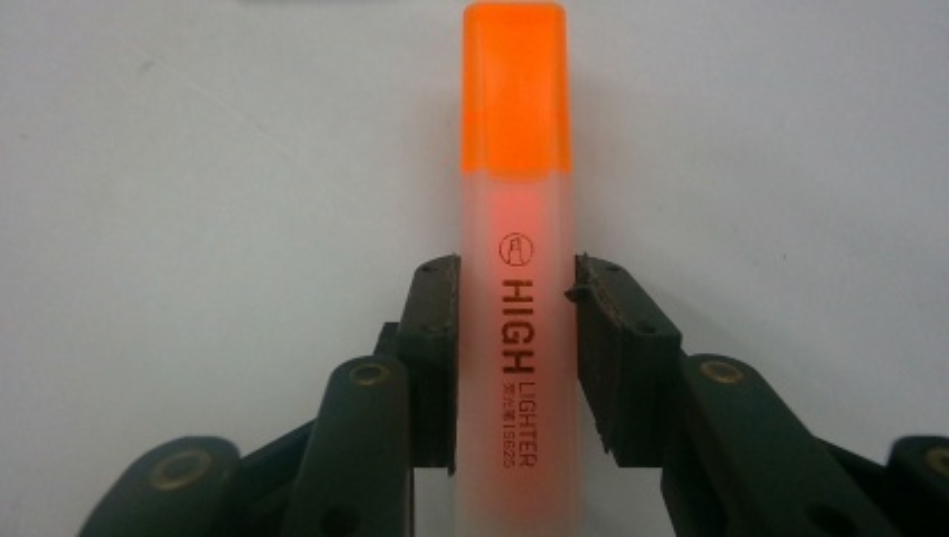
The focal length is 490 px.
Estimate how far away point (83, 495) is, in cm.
12.4
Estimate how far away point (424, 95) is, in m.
0.14
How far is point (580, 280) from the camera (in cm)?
9.4
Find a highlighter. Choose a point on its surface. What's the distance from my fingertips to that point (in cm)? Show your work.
Where the fingertips would meet: at (512, 296), depth ≈ 11.2 cm
Highlighter: at (515, 168), depth ≈ 9.1 cm
Ahead = object depth - fingertip depth = 9.1 - 11.2 = -2.1 cm
Right of the fingertips ≈ -0.1 cm
Down from the fingertips ≈ -2.5 cm
Total distance = √(ahead² + right² + down²) = √((-2.1)² + (-0.1)² + (-2.5)²) = 3.3 cm
